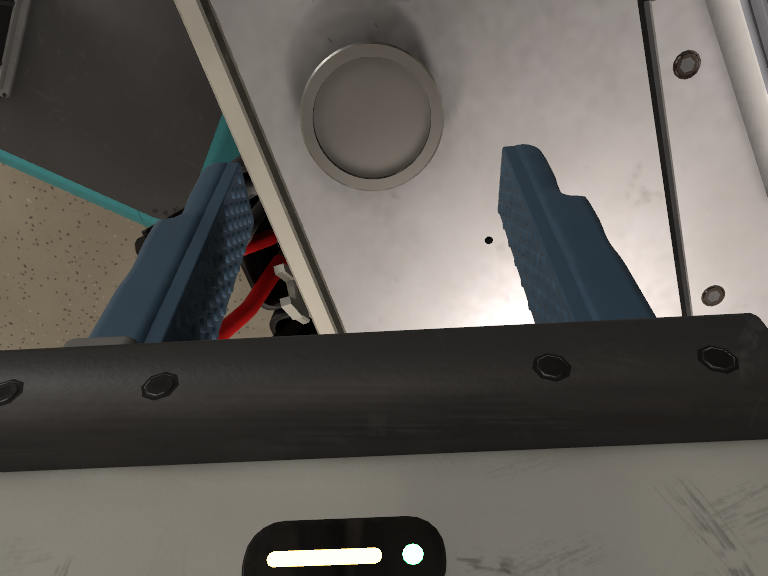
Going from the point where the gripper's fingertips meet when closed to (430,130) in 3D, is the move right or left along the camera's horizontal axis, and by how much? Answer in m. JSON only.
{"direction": "right", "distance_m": 0.019}

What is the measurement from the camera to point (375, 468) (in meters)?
0.061

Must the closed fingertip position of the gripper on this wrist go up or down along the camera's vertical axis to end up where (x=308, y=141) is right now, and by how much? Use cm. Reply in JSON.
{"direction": "up", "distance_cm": 2.2}

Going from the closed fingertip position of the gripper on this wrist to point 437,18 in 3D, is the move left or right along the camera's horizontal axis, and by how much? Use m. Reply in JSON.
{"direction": "right", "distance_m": 0.022}

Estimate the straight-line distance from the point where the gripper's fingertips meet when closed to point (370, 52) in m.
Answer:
0.055

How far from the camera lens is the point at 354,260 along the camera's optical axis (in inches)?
9.10

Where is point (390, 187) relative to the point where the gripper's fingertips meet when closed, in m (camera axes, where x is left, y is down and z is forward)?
(-0.006, -0.007, 0.044)

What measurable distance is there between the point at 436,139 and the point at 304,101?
0.047m

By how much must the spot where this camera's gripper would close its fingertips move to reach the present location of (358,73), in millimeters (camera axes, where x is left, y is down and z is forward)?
(5, -44, 31)

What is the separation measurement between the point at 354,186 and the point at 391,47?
4.8cm

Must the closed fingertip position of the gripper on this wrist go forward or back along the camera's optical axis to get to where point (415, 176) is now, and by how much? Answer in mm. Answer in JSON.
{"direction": "forward", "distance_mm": 43}

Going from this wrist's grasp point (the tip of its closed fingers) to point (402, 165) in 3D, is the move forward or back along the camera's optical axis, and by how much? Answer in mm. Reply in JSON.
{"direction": "forward", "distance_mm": 43}

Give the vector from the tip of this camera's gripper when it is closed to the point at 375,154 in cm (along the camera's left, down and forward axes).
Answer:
(0.0, -1.9, 4.2)

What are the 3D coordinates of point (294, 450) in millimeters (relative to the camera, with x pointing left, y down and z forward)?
(10, 19, 65)

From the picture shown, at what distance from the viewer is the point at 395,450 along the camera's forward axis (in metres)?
0.065

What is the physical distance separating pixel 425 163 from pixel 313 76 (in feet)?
0.158

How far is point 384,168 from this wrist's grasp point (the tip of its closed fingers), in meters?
0.046

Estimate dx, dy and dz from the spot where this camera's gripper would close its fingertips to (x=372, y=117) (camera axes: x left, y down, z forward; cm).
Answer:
(0.1, -3.0, 3.7)

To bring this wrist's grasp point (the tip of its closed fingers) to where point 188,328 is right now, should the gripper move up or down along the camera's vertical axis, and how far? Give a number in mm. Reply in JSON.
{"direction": "down", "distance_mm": 37}

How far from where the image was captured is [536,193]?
132 mm
